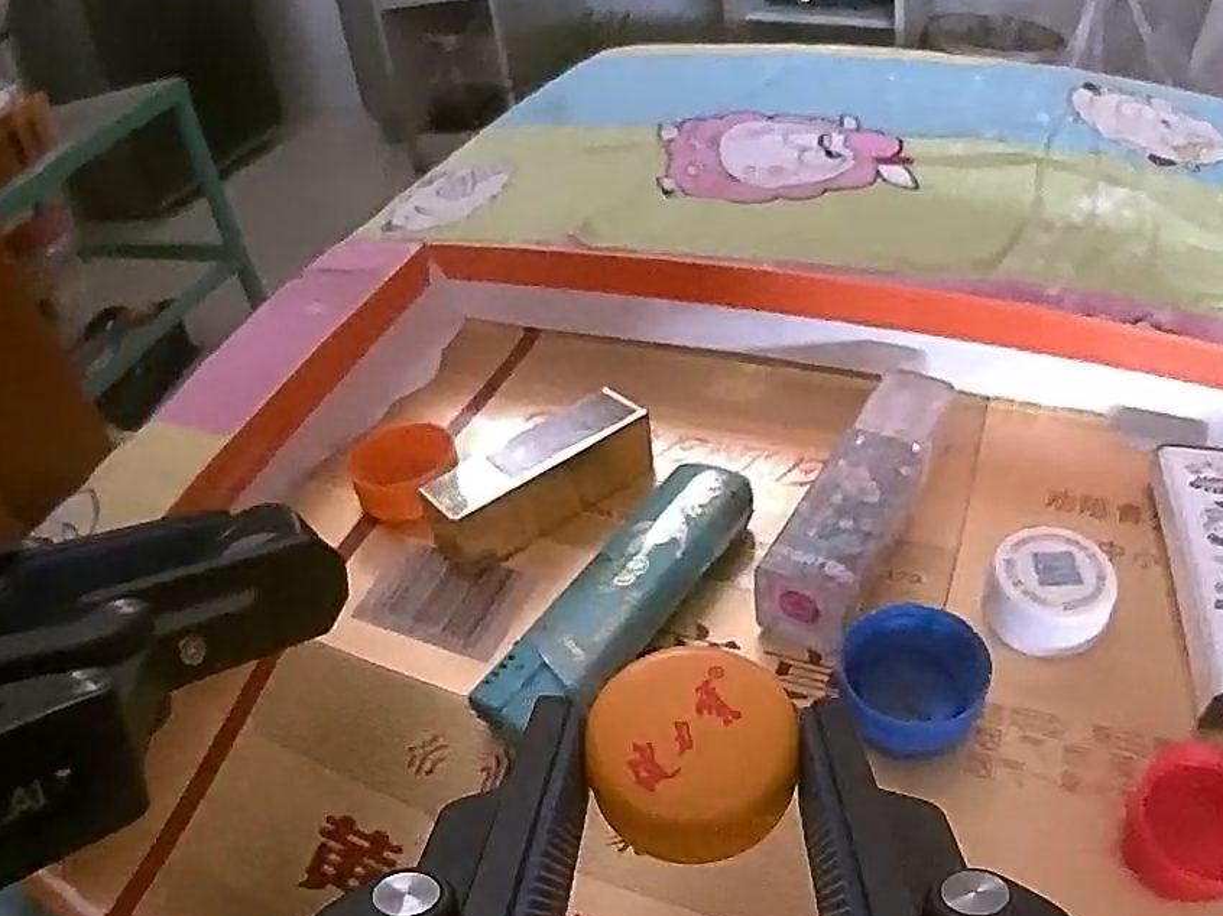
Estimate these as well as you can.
<question>Tell me which way the white cap at column 1048, row 595 should move sideways to be centred in the frame.
(a) right
(b) left</question>
<answer>(b)</answer>
<question>Would you say the white cap at column 1048, row 595 is closer to the viewer than the sheep-print cloth at column 1096, row 197, or farther from the viewer?
(a) farther
(b) closer</question>
<answer>(b)</answer>
<question>Does the blue cap at column 912, row 666 have to shift right or left so it's in the horizontal middle of the photo?
(a) left
(b) right</question>
<answer>(a)</answer>
<question>Hey, can you tell me whether the red cap at column 1202, row 811 is closer to the camera or farther from it than the sheep-print cloth at column 1096, row 197?
(a) farther
(b) closer</question>
<answer>(b)</answer>
<question>If a person carried the sheep-print cloth at column 1096, row 197 to the blue cap at column 912, row 666, would they be moving it farther from the camera or closer to the camera?
(a) closer
(b) farther</question>
<answer>(a)</answer>
